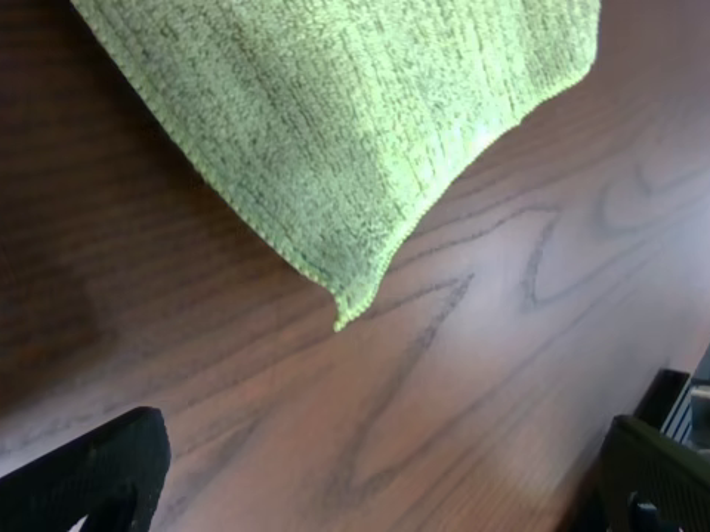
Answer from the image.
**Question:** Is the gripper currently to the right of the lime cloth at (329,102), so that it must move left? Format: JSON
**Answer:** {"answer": true}

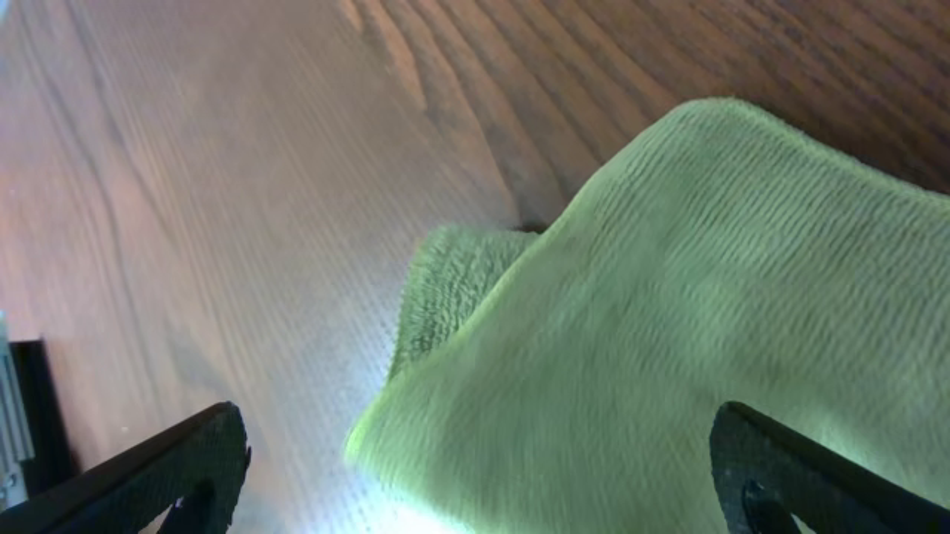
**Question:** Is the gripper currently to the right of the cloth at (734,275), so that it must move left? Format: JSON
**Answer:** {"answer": false}

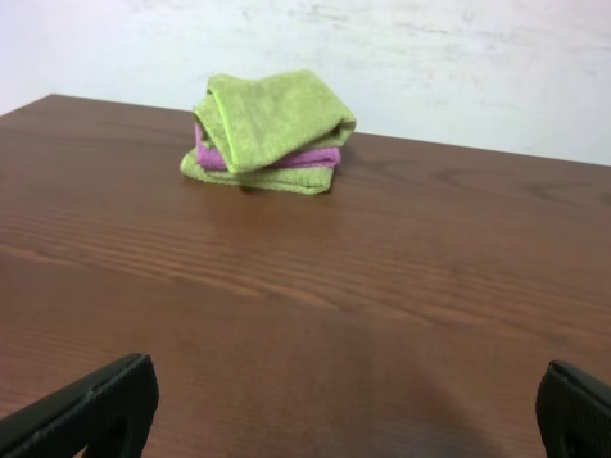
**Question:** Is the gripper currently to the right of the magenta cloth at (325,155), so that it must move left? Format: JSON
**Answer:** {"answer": true}

